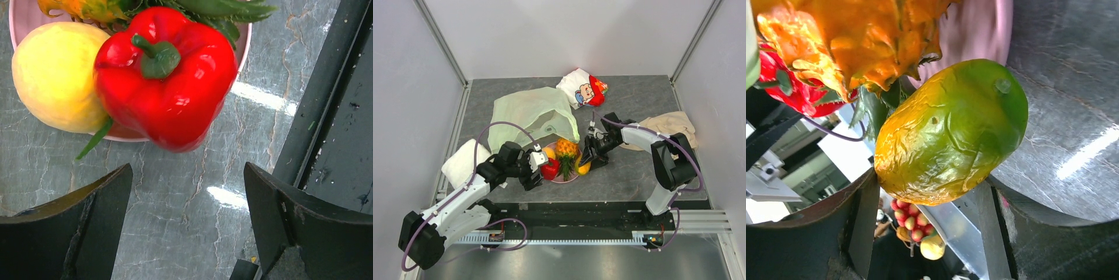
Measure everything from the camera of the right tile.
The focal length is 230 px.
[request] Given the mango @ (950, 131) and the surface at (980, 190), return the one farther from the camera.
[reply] the surface at (980, 190)
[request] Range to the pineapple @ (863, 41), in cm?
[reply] 9.1 cm
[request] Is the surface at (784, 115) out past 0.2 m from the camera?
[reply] yes
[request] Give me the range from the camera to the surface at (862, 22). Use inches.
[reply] 3.4 in
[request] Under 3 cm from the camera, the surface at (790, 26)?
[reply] no
